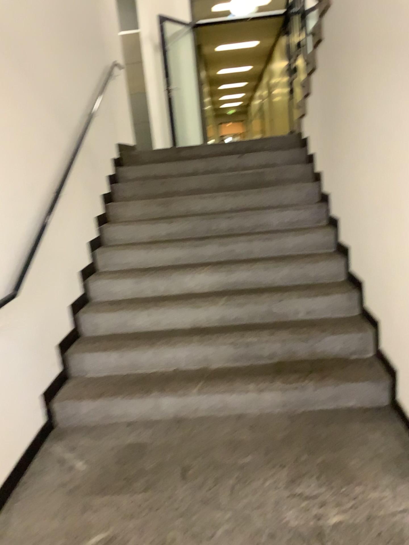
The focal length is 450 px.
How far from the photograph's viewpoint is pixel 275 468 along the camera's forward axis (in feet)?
6.84

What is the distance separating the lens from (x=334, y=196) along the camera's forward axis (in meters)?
3.37

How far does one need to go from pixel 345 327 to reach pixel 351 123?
1275mm

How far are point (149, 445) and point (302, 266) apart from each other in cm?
171

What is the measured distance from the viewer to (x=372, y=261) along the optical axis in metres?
2.56

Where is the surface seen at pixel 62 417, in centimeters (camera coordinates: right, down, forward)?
(-81, 86, 256)

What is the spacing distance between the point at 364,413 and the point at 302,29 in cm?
321

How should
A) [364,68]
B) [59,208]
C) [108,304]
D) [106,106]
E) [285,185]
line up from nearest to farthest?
[364,68] < [59,208] < [108,304] < [285,185] < [106,106]

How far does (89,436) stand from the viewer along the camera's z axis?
8.16ft

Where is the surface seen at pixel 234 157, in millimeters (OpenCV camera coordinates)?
(323, -1145, 4734)

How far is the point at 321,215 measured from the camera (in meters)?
3.68

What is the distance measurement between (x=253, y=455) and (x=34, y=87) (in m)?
2.45

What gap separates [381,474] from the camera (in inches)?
77.9

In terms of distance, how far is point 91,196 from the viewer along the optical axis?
3812mm

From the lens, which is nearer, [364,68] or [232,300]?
[364,68]

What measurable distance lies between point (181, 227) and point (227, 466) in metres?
2.17

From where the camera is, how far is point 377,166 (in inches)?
91.7

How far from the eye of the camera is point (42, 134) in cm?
283

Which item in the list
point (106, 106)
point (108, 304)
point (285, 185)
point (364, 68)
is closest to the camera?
point (364, 68)

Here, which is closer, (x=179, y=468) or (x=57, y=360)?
(x=179, y=468)

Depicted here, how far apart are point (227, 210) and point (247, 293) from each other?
3.44 ft

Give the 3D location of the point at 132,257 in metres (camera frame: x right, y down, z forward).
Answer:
(-0.57, -0.07, 3.61)
